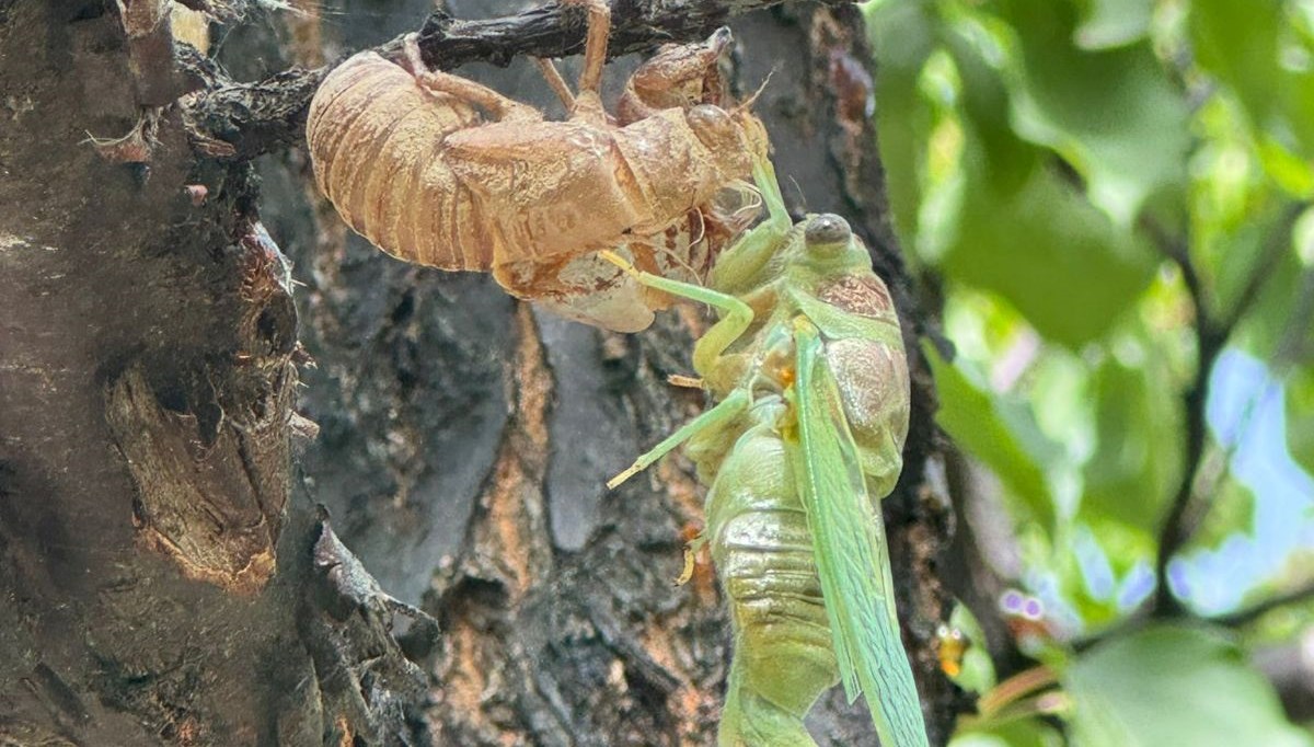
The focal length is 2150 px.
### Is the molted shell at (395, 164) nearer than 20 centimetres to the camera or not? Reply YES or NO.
YES

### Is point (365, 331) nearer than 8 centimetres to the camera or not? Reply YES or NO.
NO

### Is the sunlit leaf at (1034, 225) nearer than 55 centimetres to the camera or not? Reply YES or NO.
YES

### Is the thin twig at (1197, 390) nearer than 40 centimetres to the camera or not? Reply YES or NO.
YES

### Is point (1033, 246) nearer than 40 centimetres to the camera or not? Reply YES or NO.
YES

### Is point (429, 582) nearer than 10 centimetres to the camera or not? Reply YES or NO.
NO

